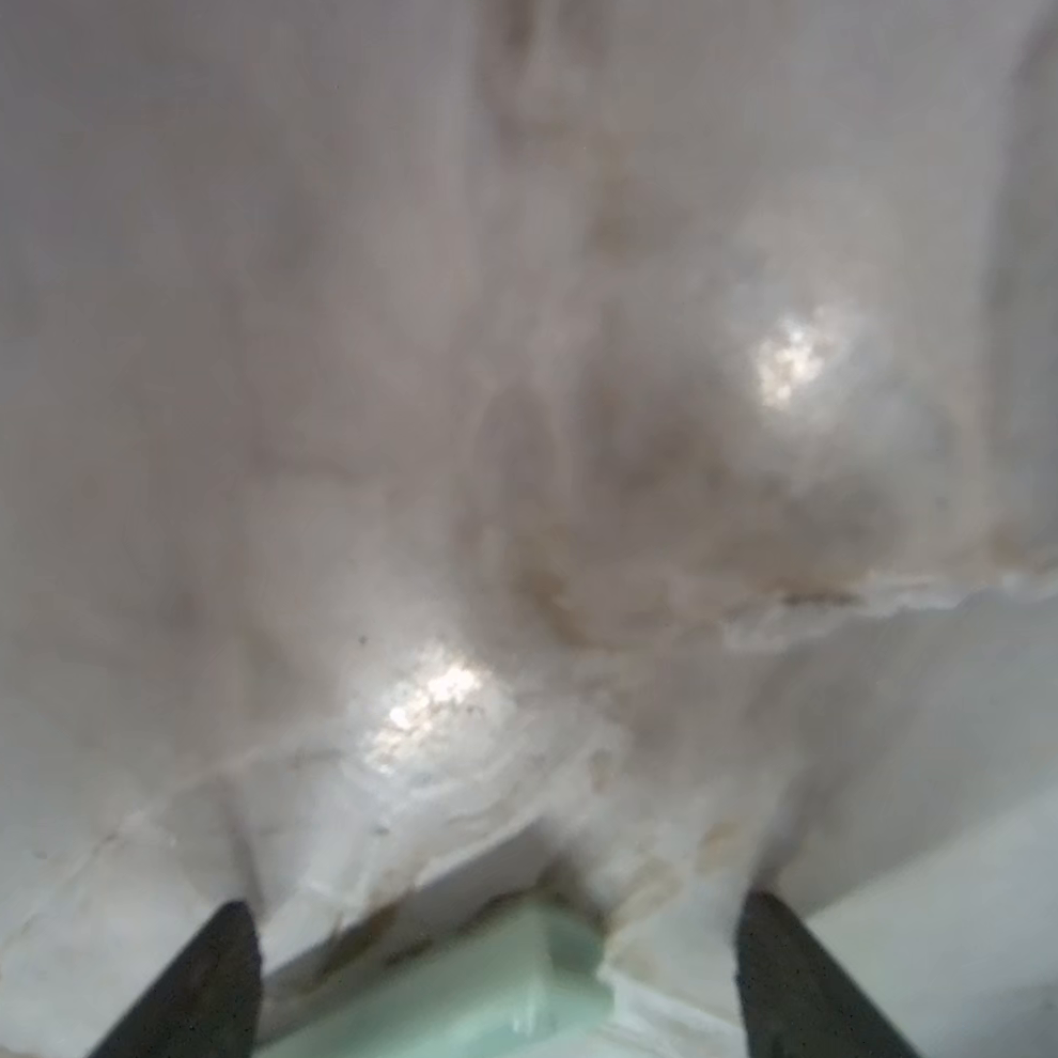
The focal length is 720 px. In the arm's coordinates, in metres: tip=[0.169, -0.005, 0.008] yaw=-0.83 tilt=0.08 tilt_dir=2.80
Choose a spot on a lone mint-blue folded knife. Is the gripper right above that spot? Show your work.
Lone mint-blue folded knife: at (434, 1023)
Where the gripper would land: (506, 940)
Offset right in the image ≈ -0.009 m
Offset up in the image ≈ -0.010 m
Image right, in the arm's axes = (cos(yaw), sin(yaw)) = (cos(-0.83), sin(-0.83)) = (0.675, -0.738)
Image up, in the arm's axes = (-sin(yaw), cos(yaw)) = (0.738, 0.675)
Move = offset right × image right + offset up × image up = -0.009 × (0.675, -0.738) + (-0.010) × (0.738, 0.675) = (-0.013, 0.000) m
Target = tip + move = (0.169, -0.005) + (-0.013, 0.000) = (0.156, -0.005) m
Distance to move = √((-0.013)² + 0.000²) = 0.013 m
Lined up (within 0.02 m)? 0.013 < 0.02, so yes
